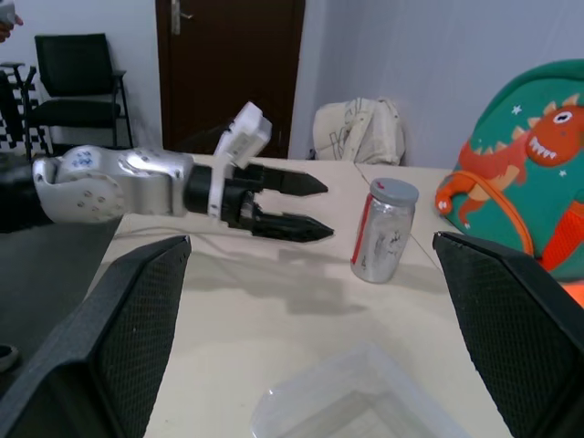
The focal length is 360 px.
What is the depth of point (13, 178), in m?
0.301
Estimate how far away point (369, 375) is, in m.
0.295
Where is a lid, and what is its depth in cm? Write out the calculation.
Location: (390, 191)
Edge pixels: (370, 186), (417, 198)
Apparent size = √((417 − 370)² + (198 − 186)²) = 49 px
True size ≈ 4.9 cm
Distance = focal length × true size / apparent size = 360 × 4.9 / 49 = 36.0 cm
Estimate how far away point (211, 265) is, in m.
0.398
